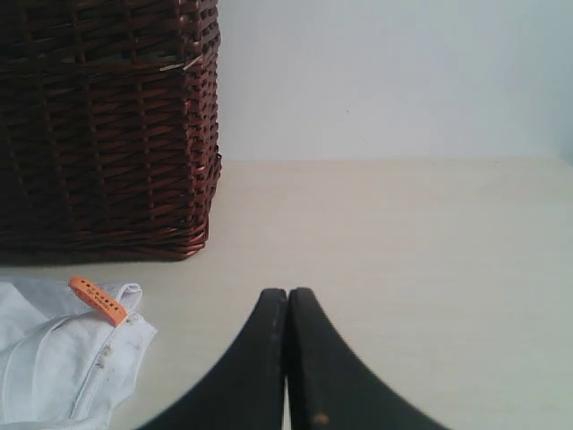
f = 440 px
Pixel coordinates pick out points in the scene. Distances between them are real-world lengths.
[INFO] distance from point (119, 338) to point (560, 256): 448 mm
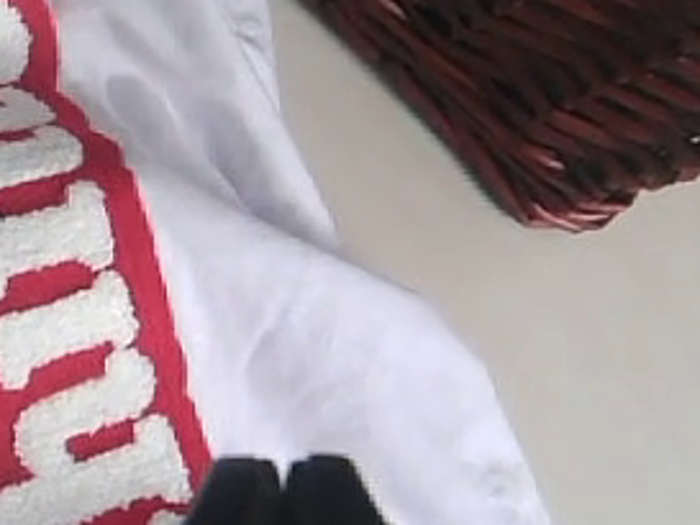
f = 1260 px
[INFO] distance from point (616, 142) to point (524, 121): 34 mm
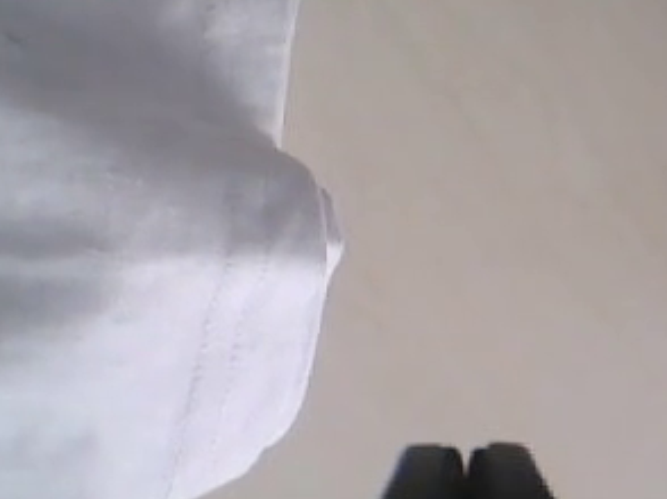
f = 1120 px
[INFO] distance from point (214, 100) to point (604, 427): 140 mm
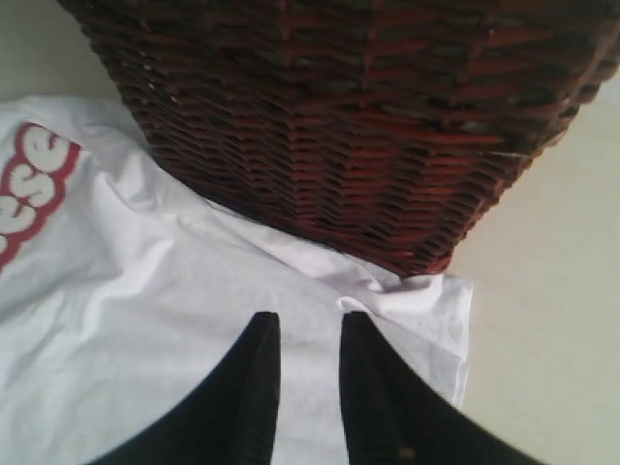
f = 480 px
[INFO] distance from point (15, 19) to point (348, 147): 505 mm
